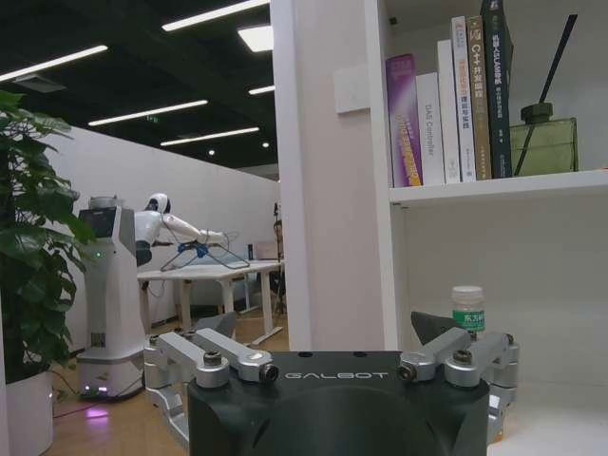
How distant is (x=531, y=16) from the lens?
0.651 m

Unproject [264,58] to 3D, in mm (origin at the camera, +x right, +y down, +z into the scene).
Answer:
(-597, -2778, 5962)

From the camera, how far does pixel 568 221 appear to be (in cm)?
64.0

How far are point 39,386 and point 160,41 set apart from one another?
426.8 cm

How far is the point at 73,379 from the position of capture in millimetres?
2785

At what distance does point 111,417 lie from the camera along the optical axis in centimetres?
216.8

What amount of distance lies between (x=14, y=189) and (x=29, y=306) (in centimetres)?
60.5

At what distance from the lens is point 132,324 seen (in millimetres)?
2514

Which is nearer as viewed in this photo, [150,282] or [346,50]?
[346,50]

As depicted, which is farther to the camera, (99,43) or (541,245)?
(99,43)

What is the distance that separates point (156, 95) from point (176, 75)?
1.370 meters

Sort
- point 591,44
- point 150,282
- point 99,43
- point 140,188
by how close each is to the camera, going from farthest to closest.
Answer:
point 99,43, point 140,188, point 150,282, point 591,44

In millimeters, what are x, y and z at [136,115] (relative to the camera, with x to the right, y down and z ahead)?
(-3017, -2146, 6840)

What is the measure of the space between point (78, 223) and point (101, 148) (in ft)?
6.902

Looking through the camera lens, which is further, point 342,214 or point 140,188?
point 140,188

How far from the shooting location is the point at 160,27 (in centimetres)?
468.4

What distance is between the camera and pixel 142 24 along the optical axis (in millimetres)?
4418

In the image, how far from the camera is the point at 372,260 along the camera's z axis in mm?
759

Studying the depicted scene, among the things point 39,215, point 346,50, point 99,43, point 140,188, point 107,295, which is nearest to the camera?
point 346,50

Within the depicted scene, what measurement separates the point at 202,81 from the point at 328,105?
5.656 meters

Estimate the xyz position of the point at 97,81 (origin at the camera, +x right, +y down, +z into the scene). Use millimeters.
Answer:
(-3475, -2585, 6376)

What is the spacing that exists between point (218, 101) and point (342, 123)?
6284 mm

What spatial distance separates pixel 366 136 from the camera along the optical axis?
76.0 cm
